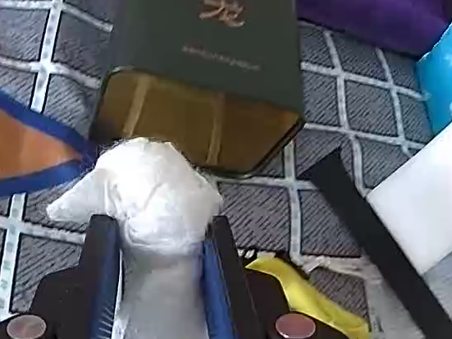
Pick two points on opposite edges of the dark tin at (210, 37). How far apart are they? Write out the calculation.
Physical size ≈ 7.7 cm
Edges: (117, 13), (300, 62)
Apparent size = √((300 - 117)² + (62 - 13)²) = 189 px
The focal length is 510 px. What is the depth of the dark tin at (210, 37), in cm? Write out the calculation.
Distance = focal length × physical size / apparent size = 510 × 7.7 / 189 = 20.8 cm
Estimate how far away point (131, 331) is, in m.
0.11
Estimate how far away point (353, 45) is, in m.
0.31
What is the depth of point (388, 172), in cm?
26.2
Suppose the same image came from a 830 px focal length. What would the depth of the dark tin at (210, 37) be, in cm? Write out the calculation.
Distance = focal length × physical size / apparent size = 830 × 7.7 / 189 = 33.8 cm
